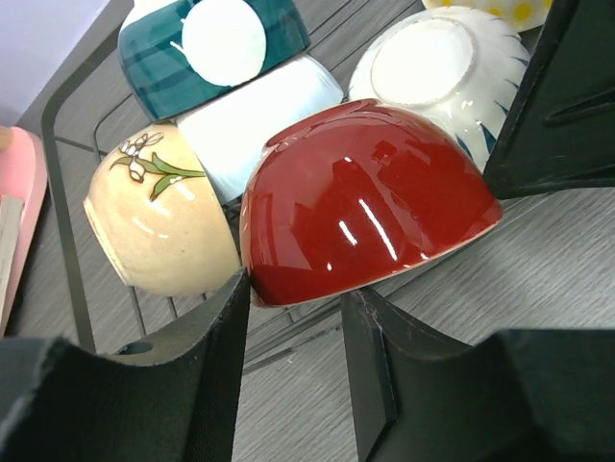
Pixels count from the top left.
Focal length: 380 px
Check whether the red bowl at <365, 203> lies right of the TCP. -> yes
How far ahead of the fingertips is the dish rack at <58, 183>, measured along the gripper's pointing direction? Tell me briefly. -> Estimated 262 millimetres.
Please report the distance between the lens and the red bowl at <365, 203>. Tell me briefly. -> Somewhere near 120 millimetres.
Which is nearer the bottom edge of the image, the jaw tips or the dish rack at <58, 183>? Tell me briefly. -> The jaw tips are closer to the bottom edge than the dish rack at <58, 183>.
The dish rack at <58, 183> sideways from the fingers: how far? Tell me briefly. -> I'd say 302 millimetres left.
